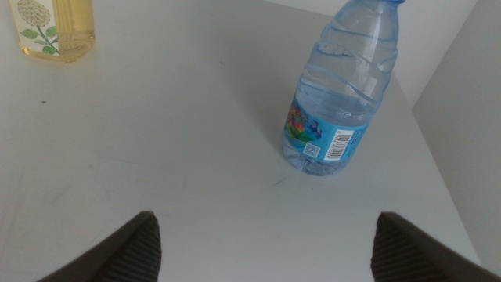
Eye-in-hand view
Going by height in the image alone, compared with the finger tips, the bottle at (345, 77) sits higher.
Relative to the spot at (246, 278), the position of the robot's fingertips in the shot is higher.
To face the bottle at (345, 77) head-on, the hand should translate 6.0 cm right and 2.6 cm up.
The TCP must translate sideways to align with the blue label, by 5.0 cm right.
